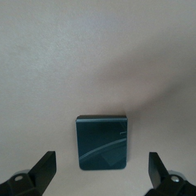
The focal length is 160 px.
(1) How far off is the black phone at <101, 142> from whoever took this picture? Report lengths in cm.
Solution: roughly 22.1 centimeters
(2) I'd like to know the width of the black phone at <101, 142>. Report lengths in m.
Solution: roughly 0.070 meters
